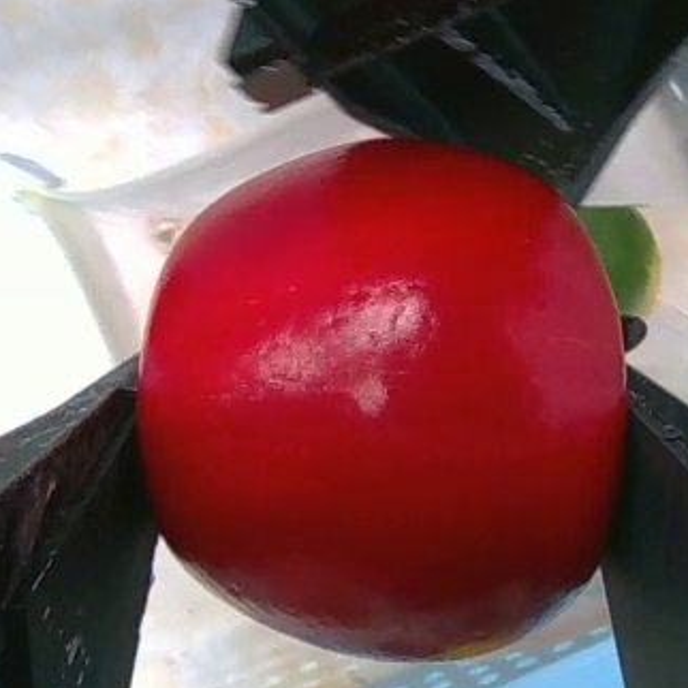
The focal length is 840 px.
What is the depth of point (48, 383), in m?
0.341
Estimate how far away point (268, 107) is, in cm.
11.1
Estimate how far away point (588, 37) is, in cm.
13.4
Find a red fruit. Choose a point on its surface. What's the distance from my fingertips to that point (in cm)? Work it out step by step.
Where the fingertips would meet: at (384, 358), depth ~ 14.9 cm
Red fruit: at (385, 355), depth ~ 9.9 cm
Ahead = object depth - fingertip depth = 9.9 - 14.9 = -5.0 cm
Right of the fingertips ~ 0.1 cm
Down from the fingertips ~ -0.7 cm
Straight-line distance = sqrt(ahead**2 + right**2 + down**2) = sqrt((-5.0)**2 + 0.1**2 + (-0.7)**2) = 5.0 cm
